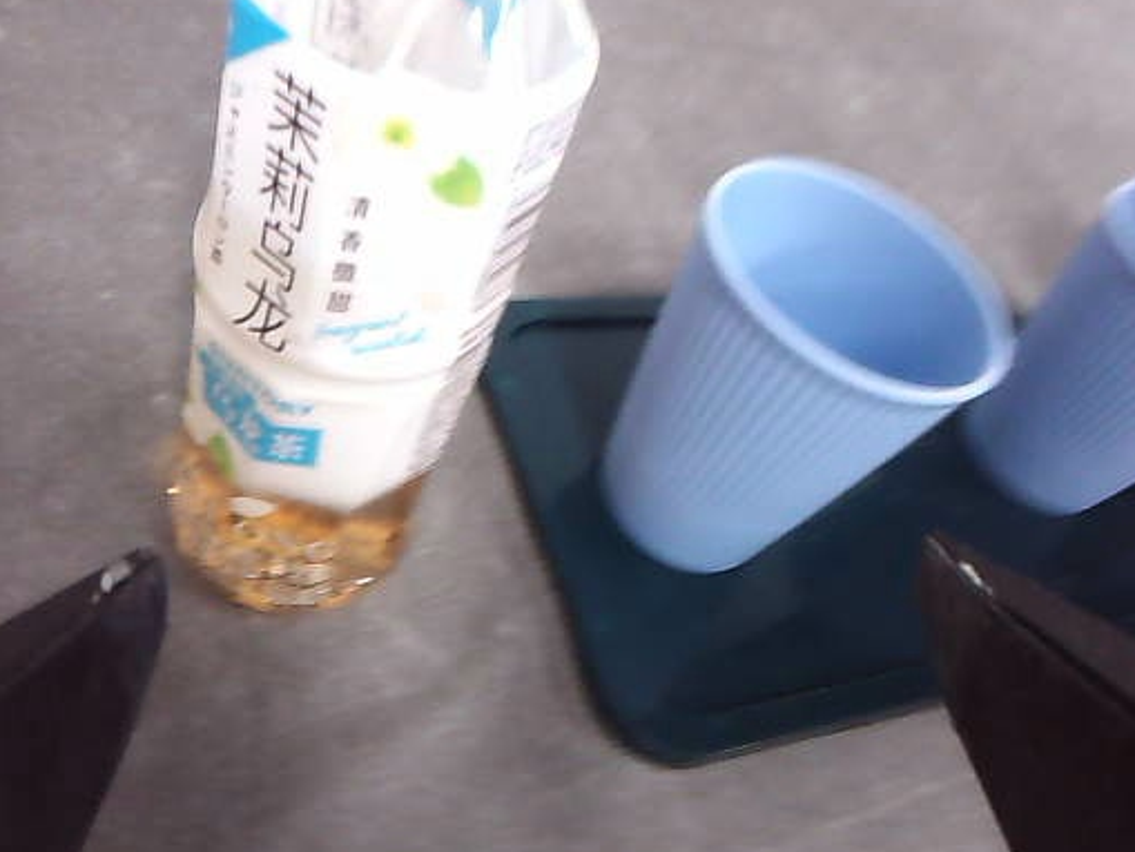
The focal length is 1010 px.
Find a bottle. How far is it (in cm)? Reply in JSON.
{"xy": [411, 50], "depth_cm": 15.2}
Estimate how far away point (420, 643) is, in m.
0.270
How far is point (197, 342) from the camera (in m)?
0.211
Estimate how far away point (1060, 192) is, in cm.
56.1
